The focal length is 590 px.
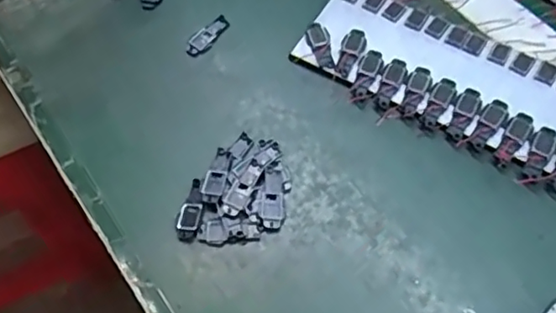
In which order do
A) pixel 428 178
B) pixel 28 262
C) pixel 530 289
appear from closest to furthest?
pixel 530 289 → pixel 428 178 → pixel 28 262

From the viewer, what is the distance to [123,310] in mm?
1050

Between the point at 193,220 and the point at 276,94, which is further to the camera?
the point at 276,94

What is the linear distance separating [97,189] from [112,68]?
0.323 feet

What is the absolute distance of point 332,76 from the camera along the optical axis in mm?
413

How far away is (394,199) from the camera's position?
37.3cm

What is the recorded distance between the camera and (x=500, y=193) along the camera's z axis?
37.4 centimetres

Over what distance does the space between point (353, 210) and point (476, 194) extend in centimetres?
8.0

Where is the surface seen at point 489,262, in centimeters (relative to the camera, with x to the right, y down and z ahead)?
(12.6, 6.4, 35.4)

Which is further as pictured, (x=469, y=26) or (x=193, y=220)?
(x=469, y=26)

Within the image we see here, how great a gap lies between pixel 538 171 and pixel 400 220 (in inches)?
3.63

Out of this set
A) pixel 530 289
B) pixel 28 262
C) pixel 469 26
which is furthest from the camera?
pixel 28 262

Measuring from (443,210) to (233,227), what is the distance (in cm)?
13.2

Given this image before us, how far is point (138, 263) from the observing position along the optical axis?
35.9cm

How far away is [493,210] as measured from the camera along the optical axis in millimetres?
369

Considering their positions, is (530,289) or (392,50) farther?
(392,50)

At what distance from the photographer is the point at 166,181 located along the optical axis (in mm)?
381

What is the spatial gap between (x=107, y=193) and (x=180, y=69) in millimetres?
105

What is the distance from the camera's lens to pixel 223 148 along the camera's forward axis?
1.284 feet

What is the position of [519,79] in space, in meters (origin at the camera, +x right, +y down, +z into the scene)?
(0.164, -0.052, 0.402)

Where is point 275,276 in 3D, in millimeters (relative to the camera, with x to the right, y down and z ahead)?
(-2, 72, 353)

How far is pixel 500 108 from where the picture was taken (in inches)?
15.34

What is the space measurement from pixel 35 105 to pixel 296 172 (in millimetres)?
194
